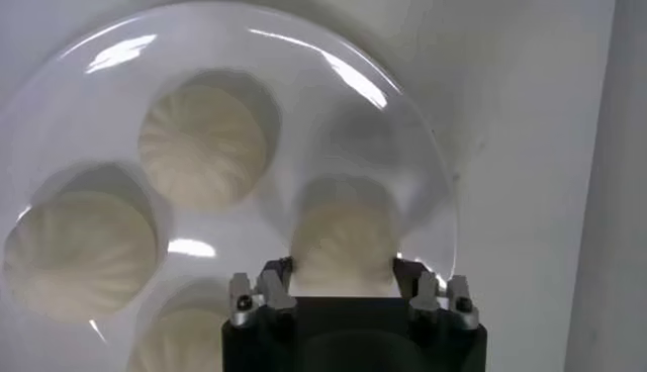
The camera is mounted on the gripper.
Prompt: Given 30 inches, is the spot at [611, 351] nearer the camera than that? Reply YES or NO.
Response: YES.

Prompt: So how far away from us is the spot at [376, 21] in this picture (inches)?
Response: About 9.7 inches.

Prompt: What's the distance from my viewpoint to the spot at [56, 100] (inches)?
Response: About 7.9 inches.

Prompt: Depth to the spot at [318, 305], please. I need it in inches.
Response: About 6.3 inches.

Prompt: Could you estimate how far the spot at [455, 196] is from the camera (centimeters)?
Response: About 26.4 centimeters.

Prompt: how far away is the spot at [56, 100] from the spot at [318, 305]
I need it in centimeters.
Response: About 19.9 centimeters.

